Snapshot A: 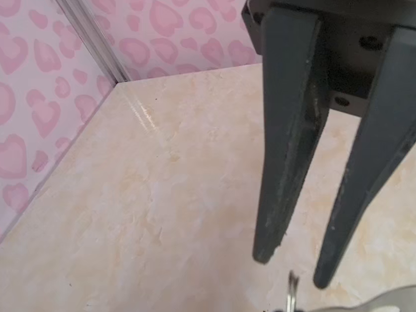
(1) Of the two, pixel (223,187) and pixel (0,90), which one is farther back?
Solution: pixel (0,90)
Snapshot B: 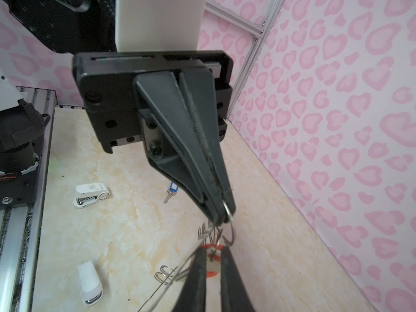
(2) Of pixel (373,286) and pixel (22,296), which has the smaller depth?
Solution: pixel (22,296)
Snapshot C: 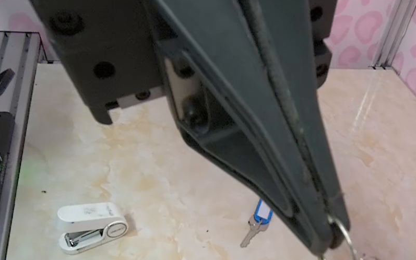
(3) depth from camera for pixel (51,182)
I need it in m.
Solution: about 0.481 meters
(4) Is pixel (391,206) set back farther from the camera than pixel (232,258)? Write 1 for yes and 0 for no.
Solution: 1
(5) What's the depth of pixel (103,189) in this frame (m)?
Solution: about 0.476 meters
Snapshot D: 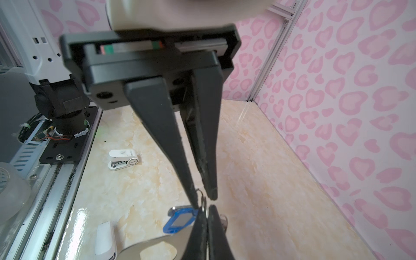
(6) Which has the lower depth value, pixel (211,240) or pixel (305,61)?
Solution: pixel (211,240)
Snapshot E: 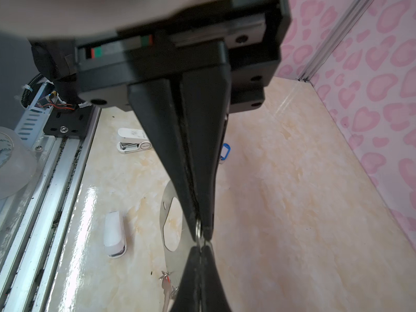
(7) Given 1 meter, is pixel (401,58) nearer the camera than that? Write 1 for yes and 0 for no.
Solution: 1
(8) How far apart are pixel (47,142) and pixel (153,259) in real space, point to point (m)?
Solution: about 0.280 meters
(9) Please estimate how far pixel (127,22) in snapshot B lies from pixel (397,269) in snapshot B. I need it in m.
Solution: about 0.748 meters
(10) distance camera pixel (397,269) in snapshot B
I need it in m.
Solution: about 0.453 meters
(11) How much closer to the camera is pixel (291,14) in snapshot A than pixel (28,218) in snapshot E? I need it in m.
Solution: 0.142 meters
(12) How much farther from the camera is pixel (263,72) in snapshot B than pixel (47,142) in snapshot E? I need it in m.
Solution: 0.479 meters
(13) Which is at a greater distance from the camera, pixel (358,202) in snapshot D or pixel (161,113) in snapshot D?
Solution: pixel (358,202) in snapshot D
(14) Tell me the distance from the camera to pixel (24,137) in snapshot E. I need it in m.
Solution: about 0.303 meters
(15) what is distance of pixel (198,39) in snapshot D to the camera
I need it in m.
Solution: about 0.093 meters
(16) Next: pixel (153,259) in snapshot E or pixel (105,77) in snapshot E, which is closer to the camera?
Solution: pixel (105,77) in snapshot E
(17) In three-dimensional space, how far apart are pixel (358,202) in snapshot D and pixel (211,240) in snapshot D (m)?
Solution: about 0.623 meters
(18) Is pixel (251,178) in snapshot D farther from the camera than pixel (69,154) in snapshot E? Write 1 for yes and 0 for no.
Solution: 1
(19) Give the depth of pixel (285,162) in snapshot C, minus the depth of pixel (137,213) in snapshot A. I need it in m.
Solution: -0.439 meters
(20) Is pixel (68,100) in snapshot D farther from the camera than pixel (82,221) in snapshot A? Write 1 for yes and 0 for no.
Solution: 0
